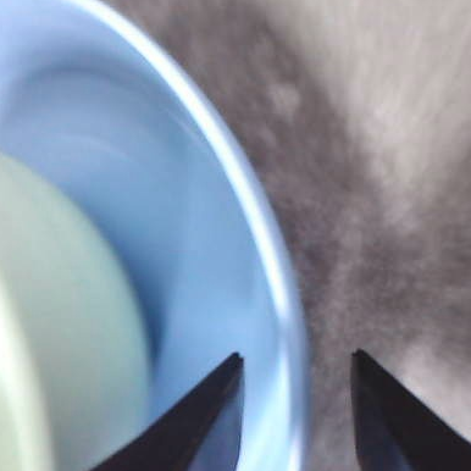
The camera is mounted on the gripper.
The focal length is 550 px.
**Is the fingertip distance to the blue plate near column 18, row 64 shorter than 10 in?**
yes

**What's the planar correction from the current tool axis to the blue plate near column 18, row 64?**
left 3.4 in, then up 2.4 in

